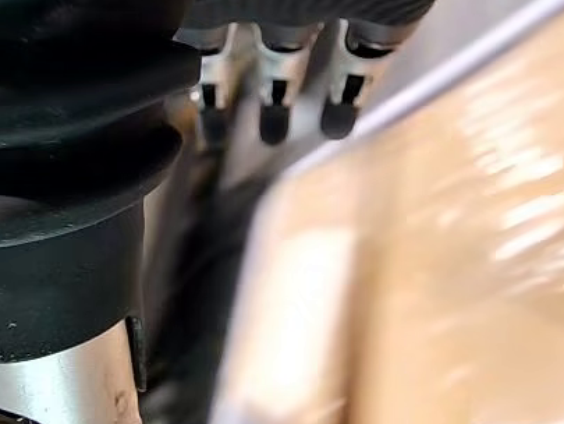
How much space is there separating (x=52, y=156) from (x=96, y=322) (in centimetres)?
3.6

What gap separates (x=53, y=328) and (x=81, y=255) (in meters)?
0.015

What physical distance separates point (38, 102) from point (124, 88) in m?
0.011

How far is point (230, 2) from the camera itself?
0.266 feet

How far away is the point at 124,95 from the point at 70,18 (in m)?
0.011

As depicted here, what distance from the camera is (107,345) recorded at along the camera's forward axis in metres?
0.081

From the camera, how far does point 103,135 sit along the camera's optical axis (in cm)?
6.0

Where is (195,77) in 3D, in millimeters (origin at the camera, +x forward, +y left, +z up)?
(66, 14, 22)

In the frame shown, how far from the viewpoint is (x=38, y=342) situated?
7.2cm

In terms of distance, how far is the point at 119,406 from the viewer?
0.089m

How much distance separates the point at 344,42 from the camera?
0.126 meters

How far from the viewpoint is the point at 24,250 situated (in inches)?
2.44

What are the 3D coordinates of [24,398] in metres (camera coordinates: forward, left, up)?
(0.075, 0.049, -0.035)

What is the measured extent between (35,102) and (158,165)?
0.024 m

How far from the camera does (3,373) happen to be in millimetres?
72

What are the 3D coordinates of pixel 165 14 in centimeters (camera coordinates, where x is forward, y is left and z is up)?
(5.7, 1.7, 2.8)

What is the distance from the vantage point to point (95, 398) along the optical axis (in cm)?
8.3
